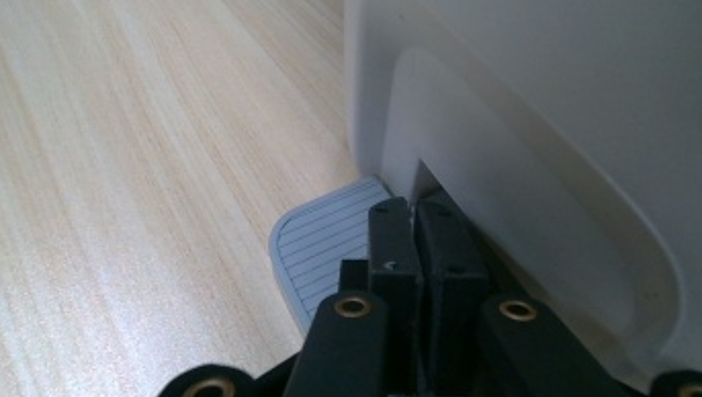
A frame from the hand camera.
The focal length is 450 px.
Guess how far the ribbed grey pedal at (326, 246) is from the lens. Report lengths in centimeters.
11 cm
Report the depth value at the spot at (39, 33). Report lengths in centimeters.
17 cm
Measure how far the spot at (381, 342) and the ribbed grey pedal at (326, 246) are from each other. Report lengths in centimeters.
5 cm
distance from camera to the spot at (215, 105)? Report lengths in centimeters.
15 cm
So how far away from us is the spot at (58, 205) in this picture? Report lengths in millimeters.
127 mm
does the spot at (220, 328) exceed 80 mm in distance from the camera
yes
